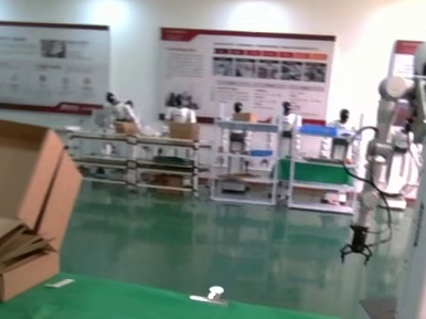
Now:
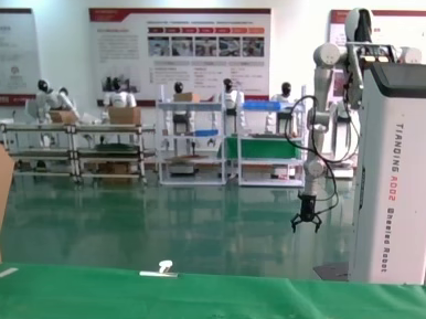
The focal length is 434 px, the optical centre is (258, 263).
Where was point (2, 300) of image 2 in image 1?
[57, 313]
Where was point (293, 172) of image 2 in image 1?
[343, 198]
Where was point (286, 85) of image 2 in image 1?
[344, 112]
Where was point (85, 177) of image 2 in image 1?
[140, 186]
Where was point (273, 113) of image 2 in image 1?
[328, 138]
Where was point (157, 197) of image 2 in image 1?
[206, 211]
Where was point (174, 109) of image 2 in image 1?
[232, 128]
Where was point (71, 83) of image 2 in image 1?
[136, 96]
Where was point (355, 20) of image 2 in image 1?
[425, 54]
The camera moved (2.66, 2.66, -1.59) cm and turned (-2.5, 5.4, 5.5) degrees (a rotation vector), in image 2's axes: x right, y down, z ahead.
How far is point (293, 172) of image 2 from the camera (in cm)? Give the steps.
Match in image 1: (343, 198)
Lens distortion: small
With the camera's turn undone = (343, 198) rotated by (2.5, -5.4, -5.5) degrees = (294, 174)
Parallax in y = 174 - 172 = 2 px, too small to triangulate
Depth by eye ~ 573.4 cm
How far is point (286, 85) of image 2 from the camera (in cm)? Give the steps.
Match in image 1: (344, 112)
Lens distortion: small
With the camera's turn undone = (344, 112) rotated by (2.5, -5.4, -5.5) degrees = (288, 87)
Parallax in x = 288 - 286 = 2 px, too small to triangulate
Depth by eye ~ 560.7 cm
